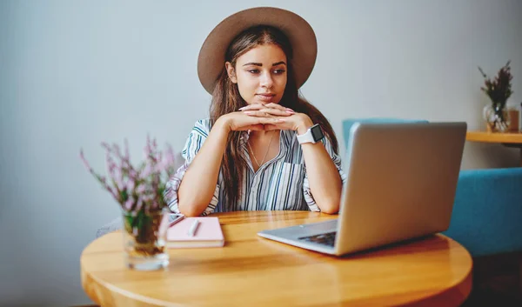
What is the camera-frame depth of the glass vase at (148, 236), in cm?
74.4
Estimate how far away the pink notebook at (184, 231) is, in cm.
95.0
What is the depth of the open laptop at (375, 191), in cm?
81.0
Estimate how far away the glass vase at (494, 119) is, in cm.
293.9
